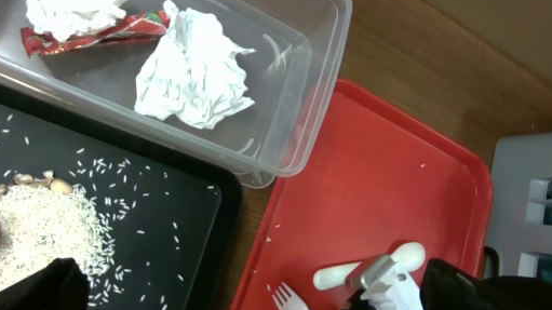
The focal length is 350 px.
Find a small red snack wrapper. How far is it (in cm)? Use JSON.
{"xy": [139, 28], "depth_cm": 32.4}
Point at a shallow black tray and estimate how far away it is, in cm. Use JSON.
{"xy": [194, 190], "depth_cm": 34.8}
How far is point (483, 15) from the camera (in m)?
0.492
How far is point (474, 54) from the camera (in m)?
0.517
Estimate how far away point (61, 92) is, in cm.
23.2
